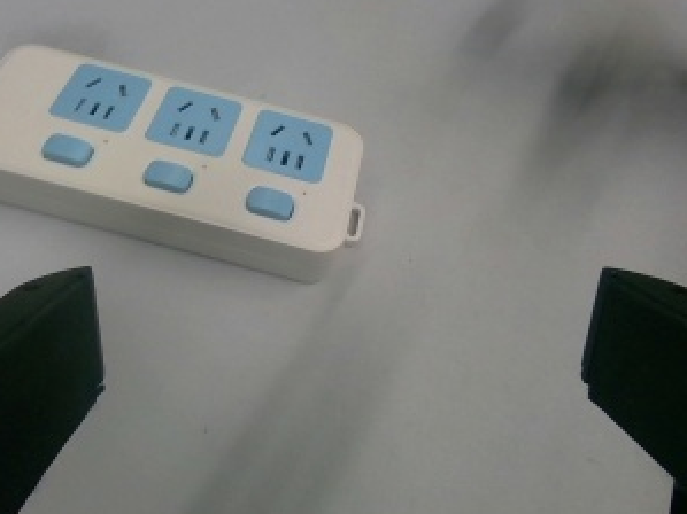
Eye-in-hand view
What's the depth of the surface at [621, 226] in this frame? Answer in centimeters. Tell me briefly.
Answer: Around 27.4 cm.
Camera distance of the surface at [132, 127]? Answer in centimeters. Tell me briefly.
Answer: Maybe 20.2 cm.
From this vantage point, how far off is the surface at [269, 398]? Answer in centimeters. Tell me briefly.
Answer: The depth is 19.0 cm.
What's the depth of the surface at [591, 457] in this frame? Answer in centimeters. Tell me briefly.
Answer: Depth: 20.6 cm.
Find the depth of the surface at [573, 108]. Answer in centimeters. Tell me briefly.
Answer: The camera is 31.4 cm from the surface at [573, 108].
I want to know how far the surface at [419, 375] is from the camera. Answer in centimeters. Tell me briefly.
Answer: It's 20.8 cm away.
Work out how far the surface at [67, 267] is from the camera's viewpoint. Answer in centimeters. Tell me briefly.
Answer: It's roughly 19.6 cm from the lens.
